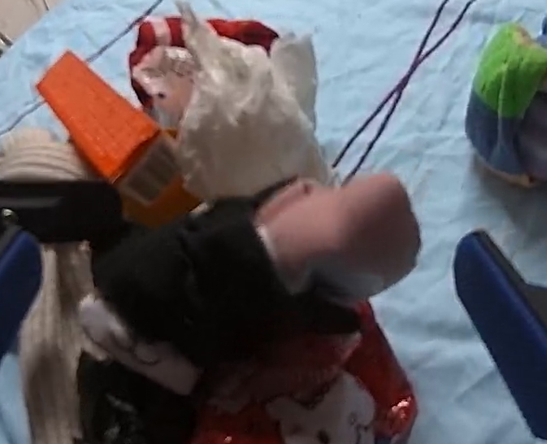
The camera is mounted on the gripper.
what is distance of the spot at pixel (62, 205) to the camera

5.0 inches.

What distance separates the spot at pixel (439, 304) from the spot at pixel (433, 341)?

0.5 inches.

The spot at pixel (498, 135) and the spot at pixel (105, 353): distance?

5.6 inches.

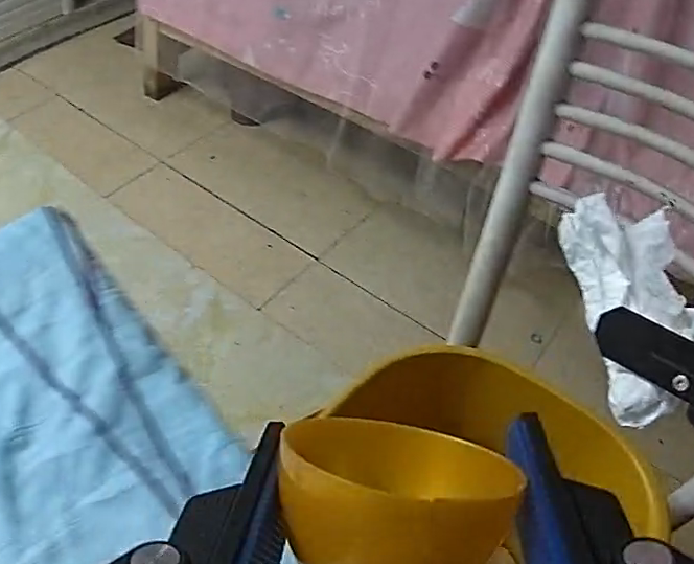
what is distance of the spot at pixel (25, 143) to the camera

60.8 inches.

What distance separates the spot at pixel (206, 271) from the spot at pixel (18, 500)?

44.5 inches.

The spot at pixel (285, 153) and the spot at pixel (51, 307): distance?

54.8 inches.

